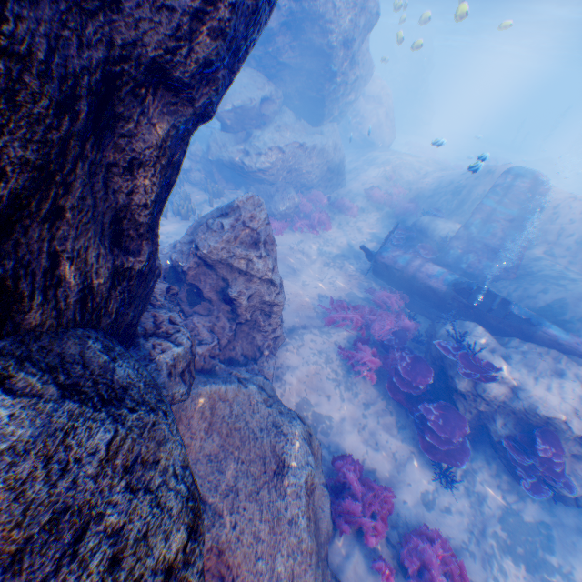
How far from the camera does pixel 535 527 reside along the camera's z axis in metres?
6.67

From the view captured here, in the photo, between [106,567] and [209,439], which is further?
[209,439]

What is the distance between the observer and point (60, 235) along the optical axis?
2.29m

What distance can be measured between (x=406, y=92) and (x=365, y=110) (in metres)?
29.5

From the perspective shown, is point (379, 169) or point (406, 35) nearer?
point (379, 169)

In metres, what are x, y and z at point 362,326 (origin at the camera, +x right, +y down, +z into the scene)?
(2.45, 1.23, 9.99)

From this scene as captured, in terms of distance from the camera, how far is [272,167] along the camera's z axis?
532 inches

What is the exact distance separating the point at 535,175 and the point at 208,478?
50.6 feet

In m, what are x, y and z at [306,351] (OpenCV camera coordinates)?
(0.45, 1.82, 8.75)

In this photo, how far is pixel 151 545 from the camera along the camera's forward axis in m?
1.78

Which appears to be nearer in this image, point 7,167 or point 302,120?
point 7,167

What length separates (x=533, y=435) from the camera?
6.81 metres

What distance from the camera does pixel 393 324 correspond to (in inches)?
392

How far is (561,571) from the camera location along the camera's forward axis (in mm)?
6180

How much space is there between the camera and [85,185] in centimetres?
240

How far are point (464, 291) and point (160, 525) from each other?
33.4ft

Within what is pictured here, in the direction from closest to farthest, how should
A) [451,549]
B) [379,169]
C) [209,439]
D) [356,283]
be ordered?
[209,439]
[451,549]
[356,283]
[379,169]

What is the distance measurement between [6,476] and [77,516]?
430 millimetres

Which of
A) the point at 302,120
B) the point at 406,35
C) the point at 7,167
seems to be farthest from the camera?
the point at 406,35

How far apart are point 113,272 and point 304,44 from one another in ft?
48.5

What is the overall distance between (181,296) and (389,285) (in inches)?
333

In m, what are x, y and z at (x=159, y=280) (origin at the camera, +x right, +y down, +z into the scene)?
(-2.48, -0.20, 5.49)

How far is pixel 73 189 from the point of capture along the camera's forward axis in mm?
2289
